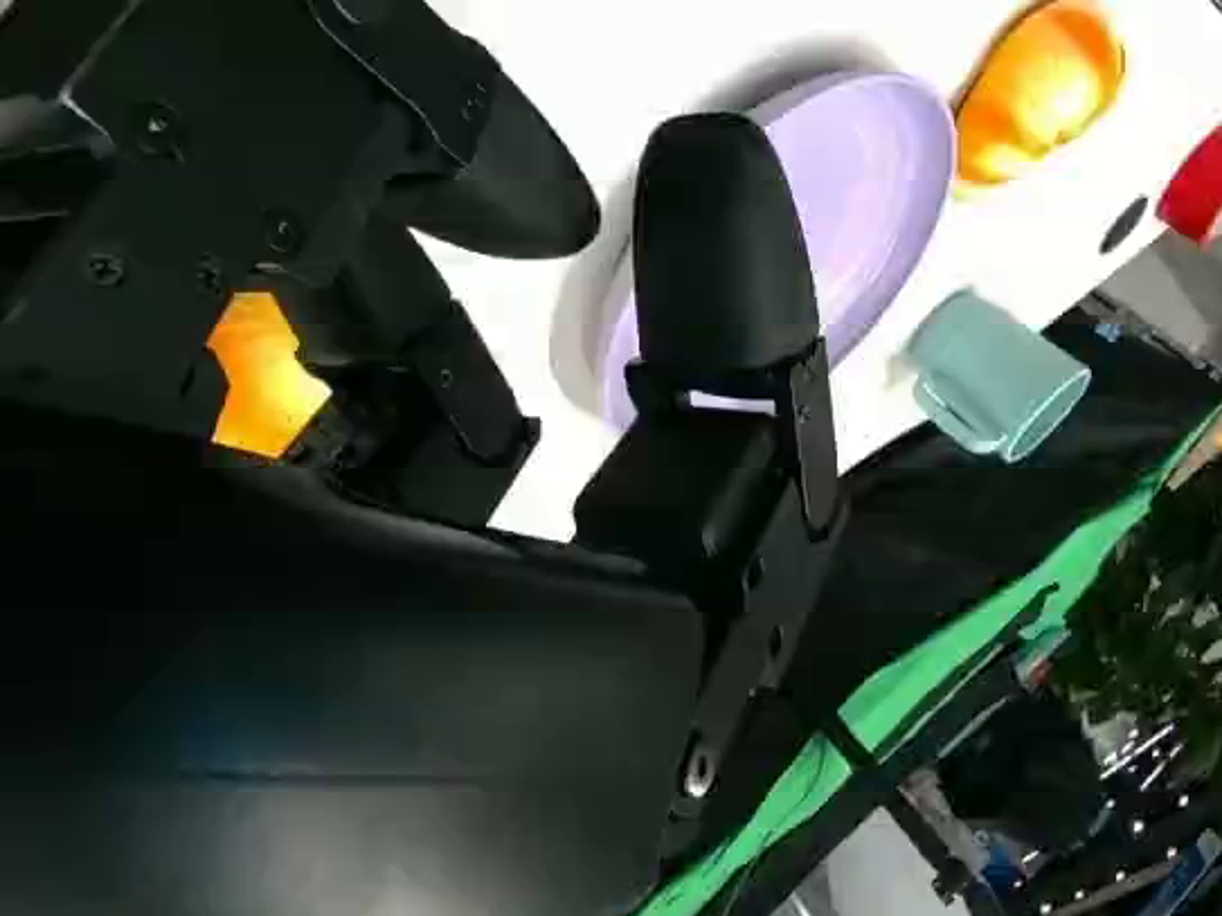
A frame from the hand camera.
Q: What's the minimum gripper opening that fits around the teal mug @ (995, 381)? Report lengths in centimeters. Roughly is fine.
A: Approx. 12 centimeters.
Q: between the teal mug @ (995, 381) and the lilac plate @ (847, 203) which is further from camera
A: The teal mug.
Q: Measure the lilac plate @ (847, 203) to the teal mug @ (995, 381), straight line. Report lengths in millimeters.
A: Approx. 205 millimeters.
